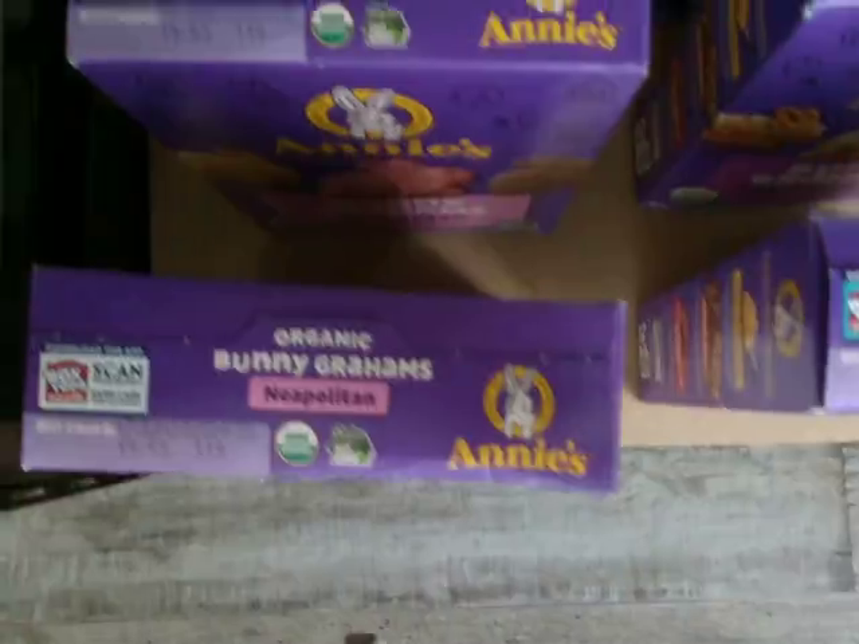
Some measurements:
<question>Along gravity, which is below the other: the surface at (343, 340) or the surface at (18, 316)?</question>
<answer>The surface at (18, 316).</answer>
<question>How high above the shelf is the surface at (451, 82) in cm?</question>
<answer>19.4 cm.</answer>
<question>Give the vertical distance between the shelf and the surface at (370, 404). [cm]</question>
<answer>20.5 cm.</answer>
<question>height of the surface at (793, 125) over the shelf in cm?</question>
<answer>11.7 cm.</answer>
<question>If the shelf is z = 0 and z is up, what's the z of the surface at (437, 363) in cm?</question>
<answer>20.5 cm.</answer>
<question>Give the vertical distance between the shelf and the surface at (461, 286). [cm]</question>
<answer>0.0 cm.</answer>
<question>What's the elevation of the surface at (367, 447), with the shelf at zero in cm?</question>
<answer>20.5 cm.</answer>
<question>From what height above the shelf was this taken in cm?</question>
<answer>38.6 cm.</answer>
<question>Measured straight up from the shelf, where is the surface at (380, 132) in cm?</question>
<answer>15.8 cm.</answer>
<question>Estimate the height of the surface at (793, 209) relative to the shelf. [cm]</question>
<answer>0.0 cm.</answer>
